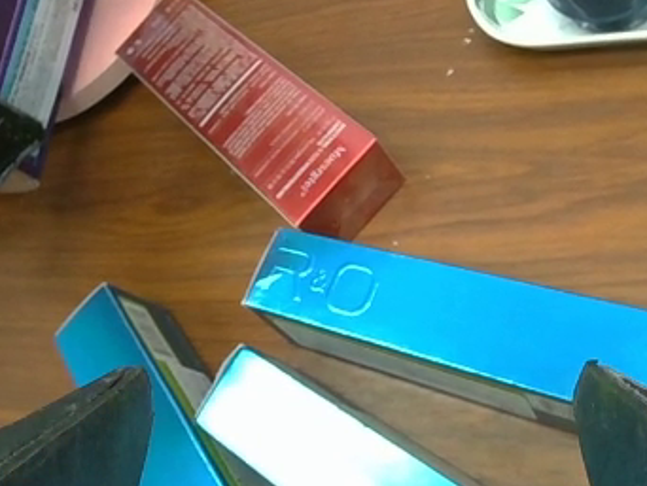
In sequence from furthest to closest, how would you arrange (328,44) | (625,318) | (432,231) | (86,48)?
(86,48)
(328,44)
(432,231)
(625,318)

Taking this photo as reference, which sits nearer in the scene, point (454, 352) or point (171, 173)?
point (454, 352)

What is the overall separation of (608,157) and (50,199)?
0.351m

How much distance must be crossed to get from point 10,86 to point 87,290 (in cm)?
12.4

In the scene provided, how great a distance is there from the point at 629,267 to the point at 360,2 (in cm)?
22.8

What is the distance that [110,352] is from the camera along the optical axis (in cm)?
35.6

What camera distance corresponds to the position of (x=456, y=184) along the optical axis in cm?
36.3

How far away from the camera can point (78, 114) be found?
523 mm

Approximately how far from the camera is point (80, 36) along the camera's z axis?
1.653ft

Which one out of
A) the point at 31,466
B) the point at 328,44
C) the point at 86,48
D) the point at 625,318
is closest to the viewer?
the point at 31,466

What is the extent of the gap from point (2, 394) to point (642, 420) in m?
0.423

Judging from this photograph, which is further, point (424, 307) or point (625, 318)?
point (424, 307)

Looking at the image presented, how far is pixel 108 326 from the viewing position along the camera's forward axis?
0.363 metres

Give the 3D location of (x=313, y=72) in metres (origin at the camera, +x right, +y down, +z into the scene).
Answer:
(-0.005, -0.097, 0.437)

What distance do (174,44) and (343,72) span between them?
0.098 meters

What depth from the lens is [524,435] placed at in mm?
300

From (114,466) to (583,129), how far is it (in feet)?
0.921

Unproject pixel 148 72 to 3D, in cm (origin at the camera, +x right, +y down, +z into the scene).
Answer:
(-10.0, -9.7, 43.9)

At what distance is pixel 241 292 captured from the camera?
15.66 inches

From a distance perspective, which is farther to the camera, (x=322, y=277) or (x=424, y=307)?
(x=322, y=277)

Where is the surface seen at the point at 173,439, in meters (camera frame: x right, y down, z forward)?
(-0.064, 0.085, 0.318)

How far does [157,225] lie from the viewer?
0.446 meters

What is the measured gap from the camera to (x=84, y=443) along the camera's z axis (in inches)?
4.64
